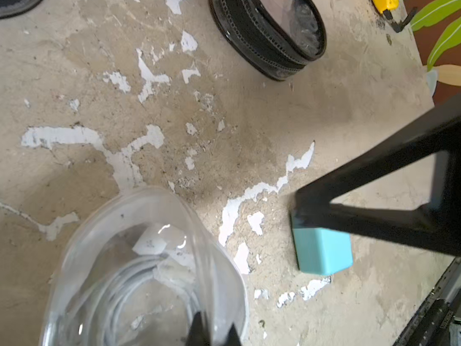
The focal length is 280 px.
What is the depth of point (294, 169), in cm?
24.1
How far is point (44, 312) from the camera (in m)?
0.121
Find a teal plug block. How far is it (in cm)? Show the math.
Position in the image: (321, 245)
Edge pixels: (295, 250), (352, 253)
Span in pixels = √((352 − 295)² + (253 − 250)²) = 57 px
Actual span ≈ 4.3 cm
Depth = focal length × actual span / span in pixels = 280 × 4.3 / 57 = 21.1 cm
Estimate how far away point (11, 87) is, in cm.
13.1
